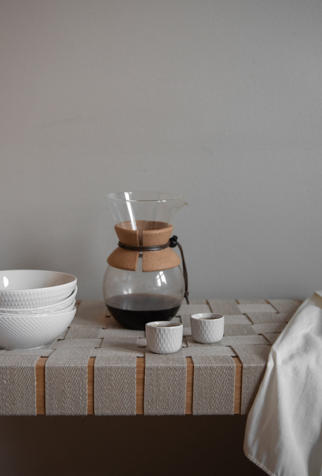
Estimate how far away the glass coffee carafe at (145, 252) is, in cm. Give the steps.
Opposite edges: (142, 191), (142, 330)
Actual size ~ 30.8 cm
Apparent size = 330 - 191 = 139 px
Focal length ~ 370 px
Depth = focal length * actual size / apparent size = 370 * 30.8 / 139 = 82.0 cm
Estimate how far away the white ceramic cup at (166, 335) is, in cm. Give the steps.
Opposite edges: (145, 336), (182, 336)
Actual size ~ 6.8 cm
Apparent size = 182 - 145 = 37 px
Depth = focal length * actual size / apparent size = 370 * 6.8 / 37 = 68.0 cm
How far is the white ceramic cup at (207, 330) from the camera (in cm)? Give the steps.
Opposite edges: (190, 327), (224, 327)
Actual size ~ 6.6 cm
Apparent size = 224 - 190 = 34 px
Depth = focal length * actual size / apparent size = 370 * 6.6 / 34 = 71.8 cm
